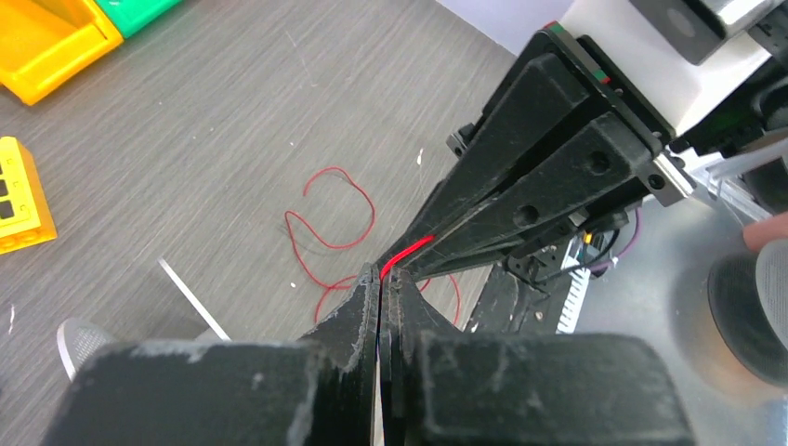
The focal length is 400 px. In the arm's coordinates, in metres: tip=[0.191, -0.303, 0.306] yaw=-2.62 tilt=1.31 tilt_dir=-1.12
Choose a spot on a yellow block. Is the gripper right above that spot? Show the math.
Yellow block: pixel (25, 218)
Spot straight below the gripper: (312, 358)
Offset right in the image ≈ -0.260 m
Offset up in the image ≈ 0.105 m
Image right, in the arm's axes = (cos(yaw), sin(yaw)) = (cos(-2.62), sin(-2.62)) = (-0.867, -0.498)
Image up, in the arm's axes = (-sin(yaw), cos(yaw)) = (0.498, -0.867)
Move = offset right × image right + offset up × image up = -0.260 × (-0.867, -0.498) + 0.105 × (0.498, -0.867) = (0.278, 0.038) m
Goal = tip + move = (0.191, -0.303) + (0.278, 0.038) = (0.469, -0.265) m
Length of the move = √(0.278² + 0.038²) = 0.281 m
Lined up (within 0.02 m)? 0.281 ≥ 0.02, so no
